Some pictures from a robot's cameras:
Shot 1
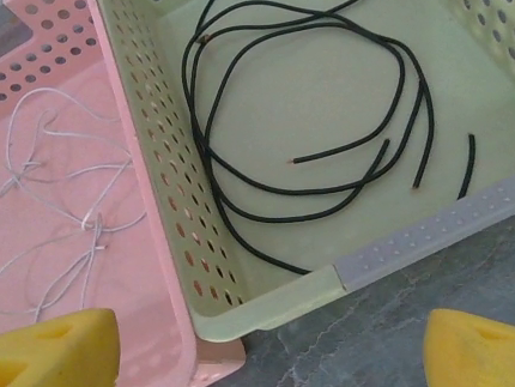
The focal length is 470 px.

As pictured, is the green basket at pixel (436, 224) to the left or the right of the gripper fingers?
Right.
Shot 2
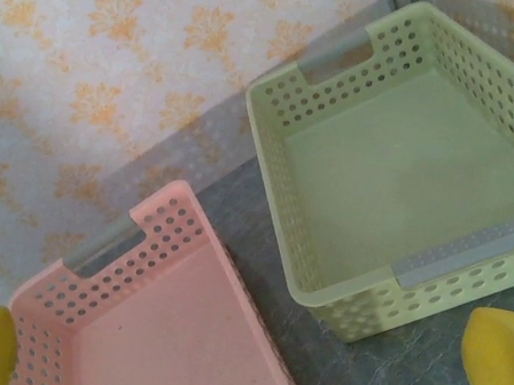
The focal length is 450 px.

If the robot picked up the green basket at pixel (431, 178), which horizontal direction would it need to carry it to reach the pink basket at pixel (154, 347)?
Left.
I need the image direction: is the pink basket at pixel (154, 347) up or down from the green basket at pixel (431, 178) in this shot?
Down.
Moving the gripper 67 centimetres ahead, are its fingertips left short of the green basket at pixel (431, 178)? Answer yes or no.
No.
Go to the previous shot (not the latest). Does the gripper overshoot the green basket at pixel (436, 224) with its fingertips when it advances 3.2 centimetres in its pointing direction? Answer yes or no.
No.
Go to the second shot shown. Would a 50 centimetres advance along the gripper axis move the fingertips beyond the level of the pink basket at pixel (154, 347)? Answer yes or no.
Yes.
